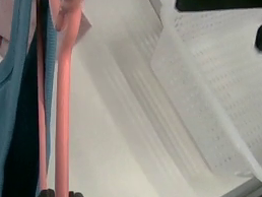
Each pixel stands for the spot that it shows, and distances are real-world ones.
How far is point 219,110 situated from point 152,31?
205 mm

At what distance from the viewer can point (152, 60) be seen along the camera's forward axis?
588mm

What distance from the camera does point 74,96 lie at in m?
0.52

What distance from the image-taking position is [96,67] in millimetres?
554

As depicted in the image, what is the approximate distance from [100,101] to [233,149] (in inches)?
6.98

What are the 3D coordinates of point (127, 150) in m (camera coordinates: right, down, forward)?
(-0.005, 0.069, 0.520)

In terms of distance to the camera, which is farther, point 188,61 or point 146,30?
point 146,30

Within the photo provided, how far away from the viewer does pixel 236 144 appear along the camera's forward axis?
0.47 meters

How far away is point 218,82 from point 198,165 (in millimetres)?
150

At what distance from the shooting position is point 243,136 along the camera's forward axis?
62.3 centimetres

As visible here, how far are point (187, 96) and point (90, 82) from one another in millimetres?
128

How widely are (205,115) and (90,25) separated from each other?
203mm

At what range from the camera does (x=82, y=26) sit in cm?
56.3

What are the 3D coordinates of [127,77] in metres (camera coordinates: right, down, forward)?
(-0.006, -0.028, 0.571)

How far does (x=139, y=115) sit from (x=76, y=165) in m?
0.12

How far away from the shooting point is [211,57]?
666 mm

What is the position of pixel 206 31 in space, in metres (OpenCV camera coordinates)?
(0.115, -0.103, 0.658)

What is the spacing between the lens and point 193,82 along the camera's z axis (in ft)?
1.65

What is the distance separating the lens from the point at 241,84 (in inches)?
26.52

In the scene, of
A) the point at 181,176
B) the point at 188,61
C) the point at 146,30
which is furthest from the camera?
the point at 146,30

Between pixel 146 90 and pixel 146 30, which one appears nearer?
pixel 146 90

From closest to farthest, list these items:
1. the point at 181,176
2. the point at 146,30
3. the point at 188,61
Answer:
the point at 188,61 < the point at 181,176 < the point at 146,30
